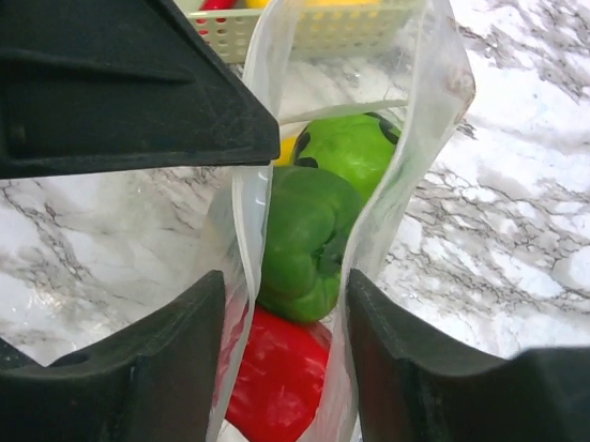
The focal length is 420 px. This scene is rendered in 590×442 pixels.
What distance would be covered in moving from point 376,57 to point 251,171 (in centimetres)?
30.3

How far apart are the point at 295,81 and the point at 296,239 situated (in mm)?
237

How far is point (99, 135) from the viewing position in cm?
10.4

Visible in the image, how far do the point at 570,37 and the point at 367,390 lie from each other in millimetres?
478

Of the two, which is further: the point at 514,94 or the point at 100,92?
the point at 514,94

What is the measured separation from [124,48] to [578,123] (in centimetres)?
44.9

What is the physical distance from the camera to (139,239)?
35.3 cm

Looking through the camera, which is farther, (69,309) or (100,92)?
(69,309)

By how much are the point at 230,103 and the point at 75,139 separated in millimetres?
44

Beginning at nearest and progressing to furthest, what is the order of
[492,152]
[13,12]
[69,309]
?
[13,12]
[69,309]
[492,152]

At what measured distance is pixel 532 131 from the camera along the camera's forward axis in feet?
1.326

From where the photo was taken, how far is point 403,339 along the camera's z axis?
0.085 meters

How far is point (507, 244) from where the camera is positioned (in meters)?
0.383

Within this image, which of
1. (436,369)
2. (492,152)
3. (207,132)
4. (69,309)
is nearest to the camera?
(436,369)

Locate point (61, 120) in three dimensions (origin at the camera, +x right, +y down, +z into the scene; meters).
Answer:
(-0.055, -0.024, 0.099)

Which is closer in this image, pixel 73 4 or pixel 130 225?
pixel 73 4

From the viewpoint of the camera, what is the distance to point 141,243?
35.3 cm

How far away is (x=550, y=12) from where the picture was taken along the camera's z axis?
1.406 ft

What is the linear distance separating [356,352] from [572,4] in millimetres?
490

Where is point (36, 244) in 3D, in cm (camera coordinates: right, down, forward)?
(-21.1, 1.9, 34.5)

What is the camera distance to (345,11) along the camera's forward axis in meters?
0.317

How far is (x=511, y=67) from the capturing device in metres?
0.413

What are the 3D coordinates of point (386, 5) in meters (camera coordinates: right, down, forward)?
(0.070, -0.165, 0.320)
